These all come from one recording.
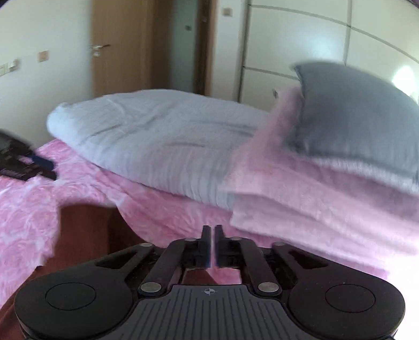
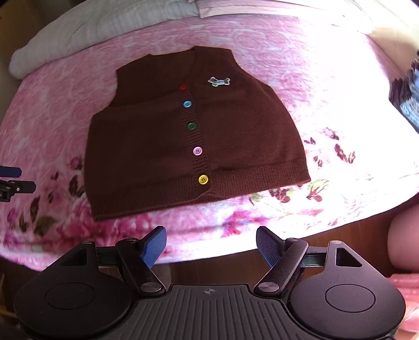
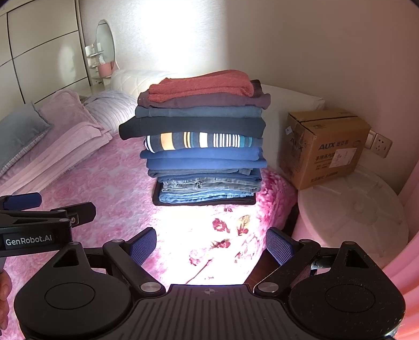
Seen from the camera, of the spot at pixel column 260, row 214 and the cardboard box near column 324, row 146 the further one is the spot at pixel column 260, row 214.
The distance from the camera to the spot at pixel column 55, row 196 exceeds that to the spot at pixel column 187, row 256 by 0.25 metres.
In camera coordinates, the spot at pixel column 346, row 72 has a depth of 0.57 metres.
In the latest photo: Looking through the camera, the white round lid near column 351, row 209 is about 0.56 metres away.
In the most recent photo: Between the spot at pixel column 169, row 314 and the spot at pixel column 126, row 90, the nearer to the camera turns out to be the spot at pixel column 169, row 314.
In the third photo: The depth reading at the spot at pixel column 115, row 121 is 1.02 metres.
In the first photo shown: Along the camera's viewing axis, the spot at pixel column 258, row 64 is 1.77 metres out.
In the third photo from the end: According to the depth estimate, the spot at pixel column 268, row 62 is 1.71 metres from the camera.
